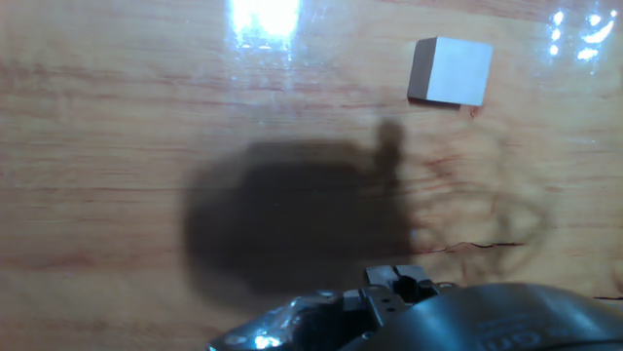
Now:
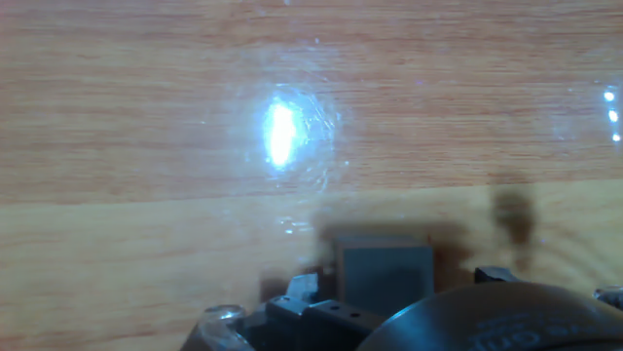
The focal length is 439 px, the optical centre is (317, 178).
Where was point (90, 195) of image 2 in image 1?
out of view
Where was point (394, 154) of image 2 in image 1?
out of view
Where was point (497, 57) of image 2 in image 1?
out of view
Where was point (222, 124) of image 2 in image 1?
out of view
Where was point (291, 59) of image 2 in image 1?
out of view
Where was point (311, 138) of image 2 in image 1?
out of view
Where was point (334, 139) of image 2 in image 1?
out of view
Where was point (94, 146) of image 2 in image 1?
out of view
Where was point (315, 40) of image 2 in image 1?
out of view
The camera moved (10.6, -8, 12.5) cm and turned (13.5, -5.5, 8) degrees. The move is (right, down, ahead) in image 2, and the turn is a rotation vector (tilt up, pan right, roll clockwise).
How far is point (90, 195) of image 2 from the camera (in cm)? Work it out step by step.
Match in image 1: out of view, so can't triangulate
Depth by eye ~ 28.0 cm
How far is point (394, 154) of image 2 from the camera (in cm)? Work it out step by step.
Match in image 1: out of view, so can't triangulate
Depth by eye ~ 28.8 cm
